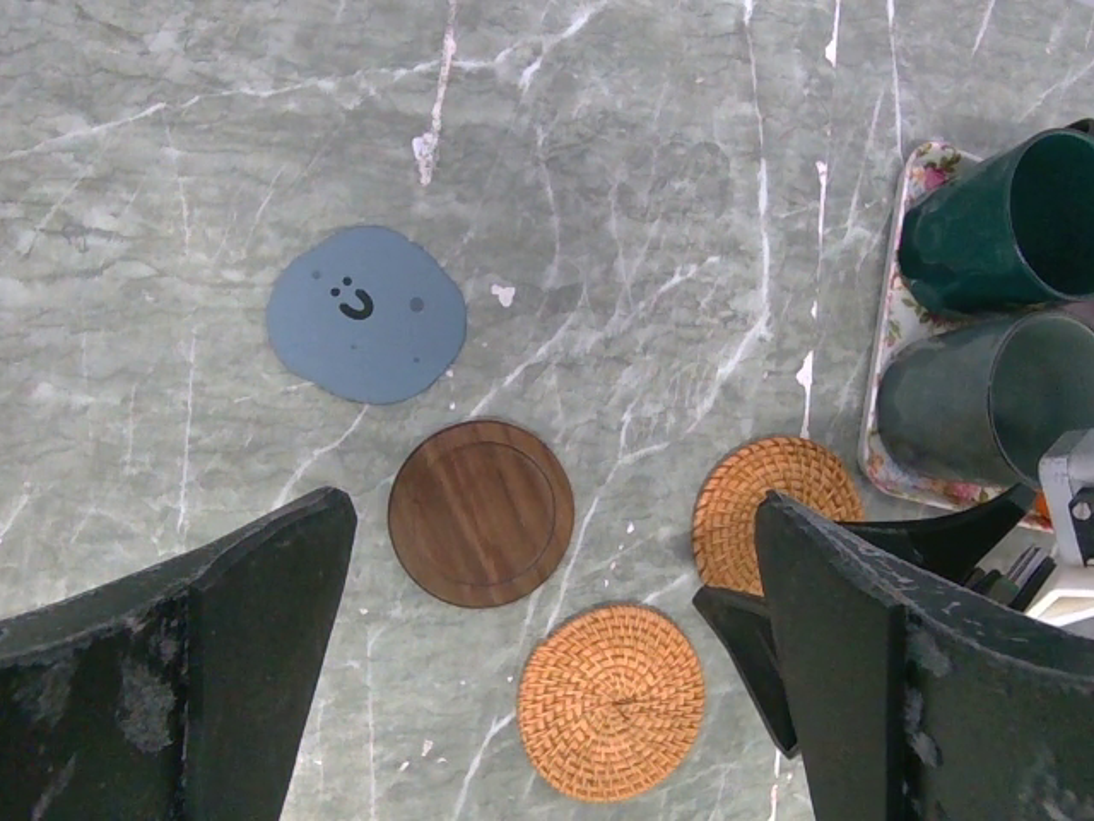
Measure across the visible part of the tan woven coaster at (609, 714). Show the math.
Actual span ≈ 9.8 cm
Opposite edges: (518, 703), (703, 703)
Apparent span = 703 - 518 = 185 px
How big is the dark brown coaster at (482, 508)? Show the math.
Actual span ≈ 8.9 cm
Opposite edges: (481, 421), (481, 606)
Apparent span = 606 - 421 = 185 px
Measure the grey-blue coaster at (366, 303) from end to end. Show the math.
Actual span ≈ 8.4 cm
Opposite edges: (302, 255), (430, 383)
Apparent span = sqrt((430 - 302)^2 + (383 - 255)^2) = 181 px
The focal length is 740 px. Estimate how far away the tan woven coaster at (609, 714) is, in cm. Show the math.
Distance = focal length * actual span / apparent span = 740 * 9.8 / 185 = 39.2 cm
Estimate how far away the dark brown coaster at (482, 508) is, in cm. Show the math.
Distance = focal length * actual span / apparent span = 740 * 8.9 / 185 = 35.6 cm
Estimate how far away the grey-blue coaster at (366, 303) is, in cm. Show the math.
Distance = focal length * actual span / apparent span = 740 * 8.4 / 181 = 34.3 cm
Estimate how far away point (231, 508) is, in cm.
33.0
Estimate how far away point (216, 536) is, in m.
0.33
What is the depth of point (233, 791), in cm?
10.0
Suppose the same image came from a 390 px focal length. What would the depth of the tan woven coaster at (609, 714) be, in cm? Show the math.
Distance = focal length * actual span / apparent span = 390 * 9.8 / 185 = 20.7 cm
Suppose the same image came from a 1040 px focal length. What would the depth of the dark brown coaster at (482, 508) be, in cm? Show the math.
Distance = focal length * actual span / apparent span = 1040 * 8.9 / 185 = 50.0 cm
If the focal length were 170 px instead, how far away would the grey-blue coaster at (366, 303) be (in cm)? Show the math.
Distance = focal length * actual span / apparent span = 170 * 8.4 / 181 = 7.9 cm
